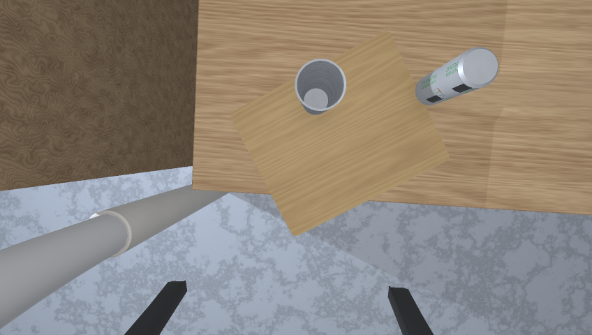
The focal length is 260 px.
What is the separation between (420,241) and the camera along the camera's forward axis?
126.7 cm

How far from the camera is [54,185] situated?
1.287 meters

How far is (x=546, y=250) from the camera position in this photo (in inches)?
49.50

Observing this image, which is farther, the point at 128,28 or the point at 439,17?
the point at 128,28

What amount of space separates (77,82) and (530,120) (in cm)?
90.6

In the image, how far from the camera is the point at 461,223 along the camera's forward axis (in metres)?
1.258

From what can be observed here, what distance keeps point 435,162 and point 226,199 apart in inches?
40.00

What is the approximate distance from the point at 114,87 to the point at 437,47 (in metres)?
0.748

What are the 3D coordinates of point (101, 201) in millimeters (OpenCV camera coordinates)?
(-974, 170, 1287)

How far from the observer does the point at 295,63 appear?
470 mm

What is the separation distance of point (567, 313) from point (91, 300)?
2400 mm

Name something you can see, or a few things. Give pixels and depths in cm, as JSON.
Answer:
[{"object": "can", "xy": [459, 77], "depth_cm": 33.9}, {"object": "cup", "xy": [320, 85], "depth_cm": 45.0}]

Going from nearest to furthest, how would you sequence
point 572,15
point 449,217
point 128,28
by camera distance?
point 572,15, point 128,28, point 449,217

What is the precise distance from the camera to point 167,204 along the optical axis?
24.45 inches

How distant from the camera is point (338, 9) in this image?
46.3cm

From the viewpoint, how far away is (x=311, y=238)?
1277mm

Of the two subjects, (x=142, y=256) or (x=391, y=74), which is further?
(x=142, y=256)

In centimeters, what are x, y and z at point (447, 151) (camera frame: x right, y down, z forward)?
(27.8, -3.0, 47.3)
